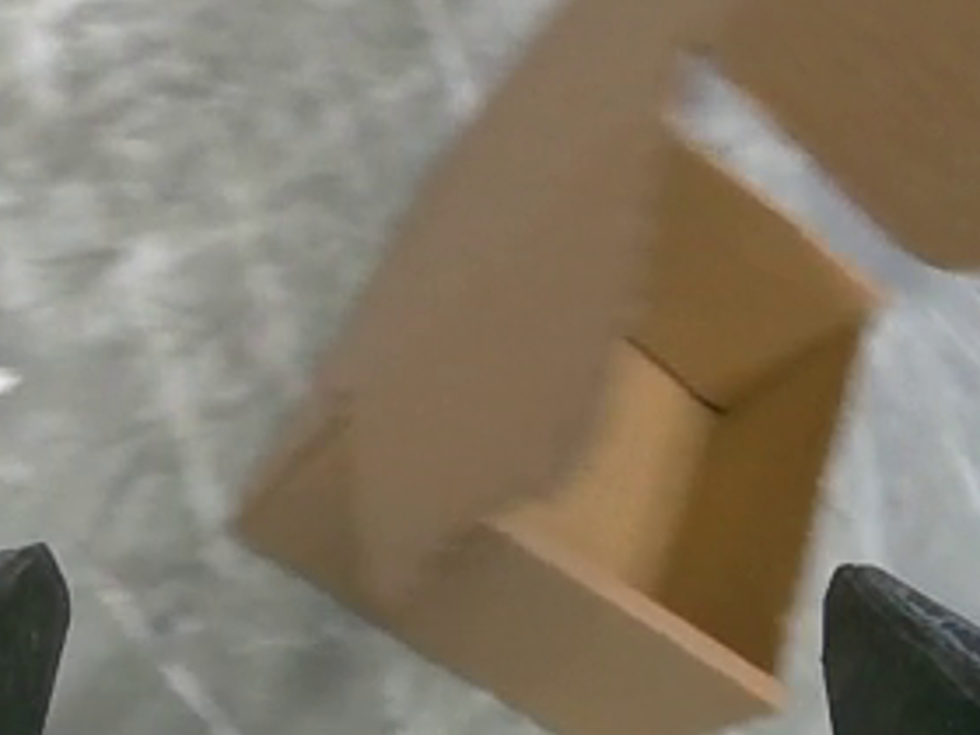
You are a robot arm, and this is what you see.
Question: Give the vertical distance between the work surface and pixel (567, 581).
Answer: Measured up from the work surface, pixel (567, 581) is at 5.9 cm.

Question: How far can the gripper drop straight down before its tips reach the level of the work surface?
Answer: The tool tip's height over the work surface is 13.1 cm.

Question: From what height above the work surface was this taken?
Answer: The camera is 25.9 cm above the work surface.

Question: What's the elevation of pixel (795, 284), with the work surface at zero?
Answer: Relative to the work surface, the height of pixel (795, 284) is 5.3 cm.

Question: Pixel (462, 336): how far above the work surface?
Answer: Pixel (462, 336) is 10.6 cm above the work surface.

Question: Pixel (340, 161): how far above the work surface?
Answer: Measured up from the work surface, pixel (340, 161) is at 0.0 cm.

